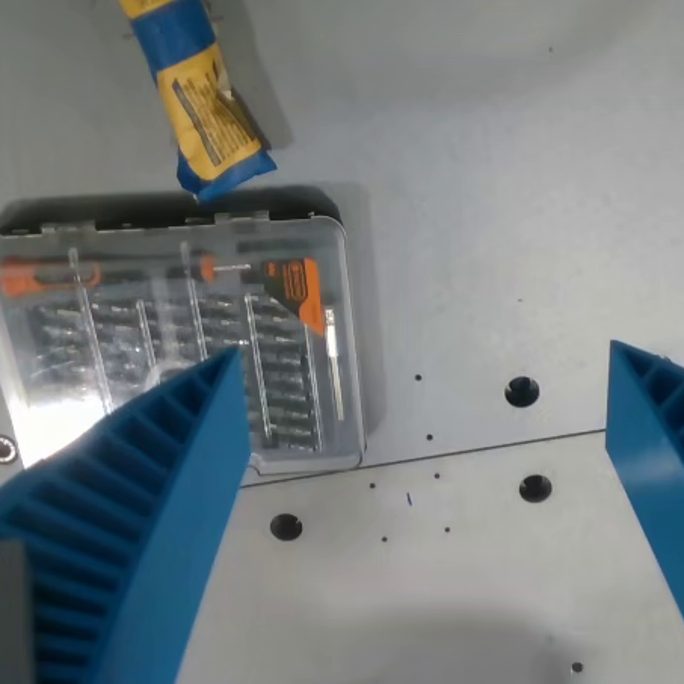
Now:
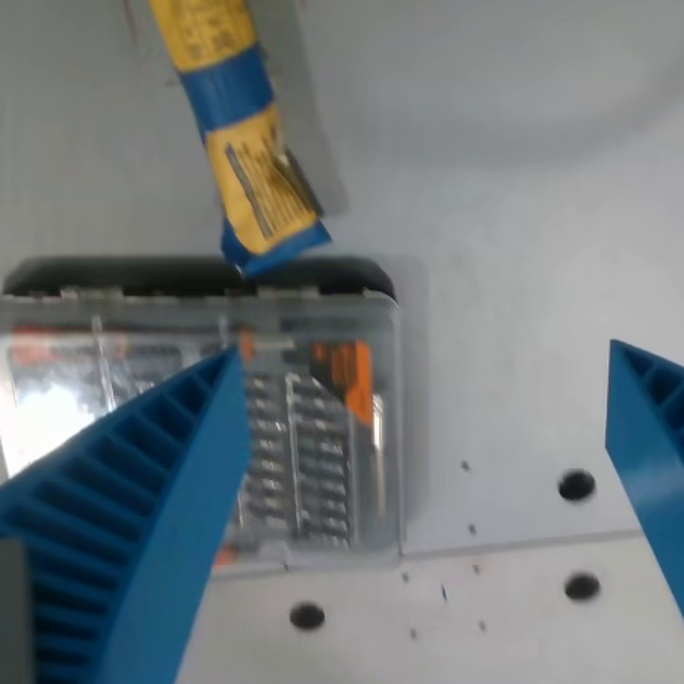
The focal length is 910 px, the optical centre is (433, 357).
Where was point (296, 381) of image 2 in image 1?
[255, 300]
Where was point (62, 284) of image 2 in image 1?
[43, 222]
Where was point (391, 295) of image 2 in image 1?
[337, 218]
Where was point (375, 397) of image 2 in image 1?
[327, 311]
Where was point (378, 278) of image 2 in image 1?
[323, 203]
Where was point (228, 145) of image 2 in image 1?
[175, 82]
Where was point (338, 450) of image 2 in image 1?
[298, 363]
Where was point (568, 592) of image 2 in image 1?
[523, 494]
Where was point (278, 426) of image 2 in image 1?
[242, 343]
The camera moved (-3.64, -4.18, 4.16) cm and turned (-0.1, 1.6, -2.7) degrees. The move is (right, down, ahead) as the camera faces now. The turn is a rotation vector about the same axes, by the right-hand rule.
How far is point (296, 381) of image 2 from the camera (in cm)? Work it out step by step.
Match in image 1: (255, 300)
Lens distortion: small
Without the rotation = (255, 300) rotated by (0.1, -1.6, 2.7) degrees = (231, 289)
Disparity in y = 289 - 381 = -92 px
Pixels from centre = 289 - 357 = -68 px
Depth = (focal length * move down - pixels from centre * move ahead) / disparity = (910 * (-4.18) - (-68) * 4.16) / (-92) = (-3803.8 - (-282.88)) / (-92) = -3520.92 / (-92) = 38.3 cm
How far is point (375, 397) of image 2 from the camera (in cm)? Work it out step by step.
Match in image 1: (327, 311)
Lens distortion: small
Without the rotation = (327, 311) rotated by (0.1, -1.6, 2.7) degrees = (303, 304)
Disparity in y = 304 - 397 = -93 px
Pixels from centre = 304 - 357 = -53 px
Depth = (focal length * move down - pixels from centre * move ahead) / disparity = (910 * (-4.18) - (-53) * 4.16) / (-93) = (-3803.8 - (-220.48)) / (-93) = -3583.32 / (-93) = 38.5 cm
